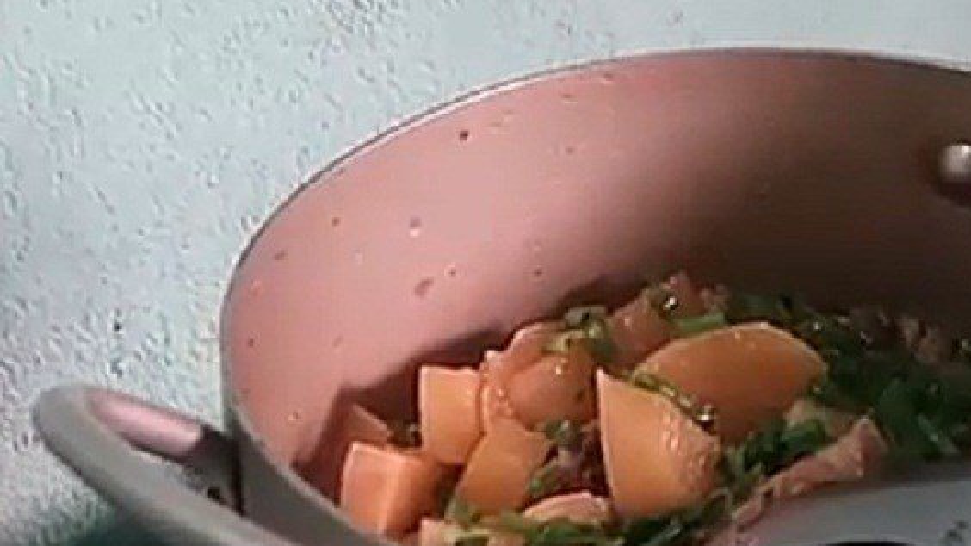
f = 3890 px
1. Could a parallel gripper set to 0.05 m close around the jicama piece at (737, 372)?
Yes
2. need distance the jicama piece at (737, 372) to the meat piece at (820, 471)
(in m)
0.053
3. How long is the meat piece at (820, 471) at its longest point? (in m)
0.034
